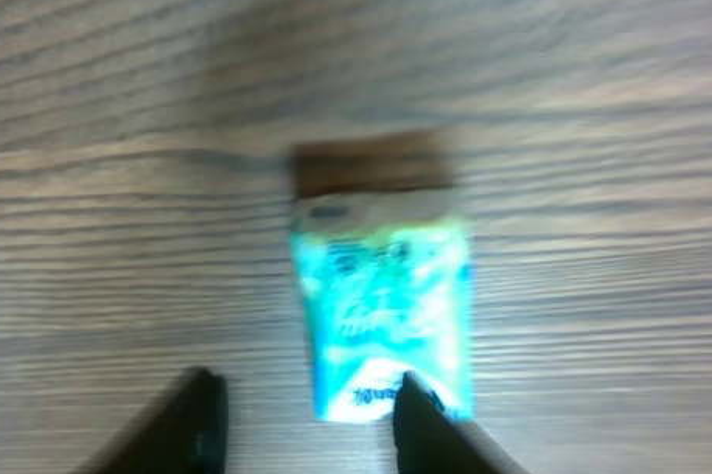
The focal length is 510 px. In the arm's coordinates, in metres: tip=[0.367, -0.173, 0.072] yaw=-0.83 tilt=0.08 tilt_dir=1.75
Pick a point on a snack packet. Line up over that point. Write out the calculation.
Snack packet: pixel (381, 243)
Spot straight below the gripper: (314, 260)
Offset right in the image ≈ 0.017 m
Offset up in the image ≈ 0.006 m
Image right, in the arm's axes = (cos(yaw), sin(yaw)) = (cos(-0.83), sin(-0.83)) = (0.675, -0.738)
Image up, in the arm's axes = (-sin(yaw), cos(yaw)) = (0.738, 0.675)
Move = offset right × image right + offset up × image up = 0.017 × (0.675, -0.738) + 0.006 × (0.738, 0.675) = (0.016, -0.008) m
Goal = tip + move = (0.367, -0.173) + (0.016, -0.008) = (0.383, -0.181) m
Distance to move = √(0.016² + (-0.008)²) = 0.018 m
Lined up before moving (within 0.02 m)? 0.018 < 0.02, so yes
